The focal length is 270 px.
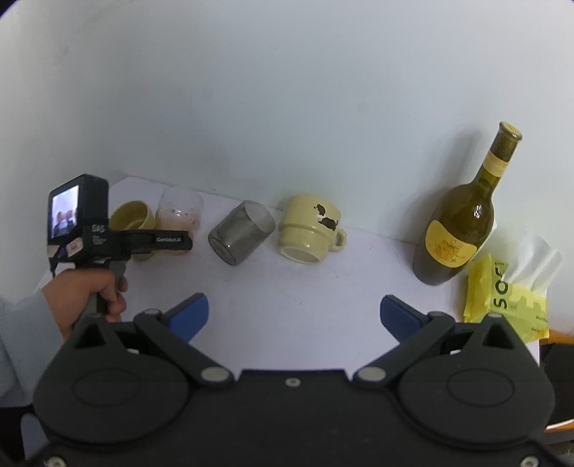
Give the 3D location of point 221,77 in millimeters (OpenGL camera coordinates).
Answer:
(-100, 221, -297)

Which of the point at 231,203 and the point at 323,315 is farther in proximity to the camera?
the point at 231,203

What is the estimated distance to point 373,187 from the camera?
386 mm

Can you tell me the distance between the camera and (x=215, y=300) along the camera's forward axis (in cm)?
36.5

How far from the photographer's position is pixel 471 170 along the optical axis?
0.31 m

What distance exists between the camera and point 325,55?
253 millimetres

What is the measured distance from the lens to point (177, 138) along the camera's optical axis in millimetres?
387

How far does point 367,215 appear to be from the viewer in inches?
16.92

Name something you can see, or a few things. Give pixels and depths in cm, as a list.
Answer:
- yellow tissue pack (509, 297): 30.4 cm
- white table (304, 297): 37.2 cm
- wine bottle (462, 215): 29.1 cm

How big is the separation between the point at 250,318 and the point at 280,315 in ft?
0.14

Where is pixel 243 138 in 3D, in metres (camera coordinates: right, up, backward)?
(-0.078, 0.155, -0.371)

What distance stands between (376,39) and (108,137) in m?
0.49

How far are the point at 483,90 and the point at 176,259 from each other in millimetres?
509

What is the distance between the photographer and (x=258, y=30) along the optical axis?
0.24 meters

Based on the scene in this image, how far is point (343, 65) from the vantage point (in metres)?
0.26

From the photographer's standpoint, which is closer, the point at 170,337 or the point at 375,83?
the point at 170,337

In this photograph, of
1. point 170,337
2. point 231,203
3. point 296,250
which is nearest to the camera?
point 170,337

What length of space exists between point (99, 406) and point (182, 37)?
15.34 inches
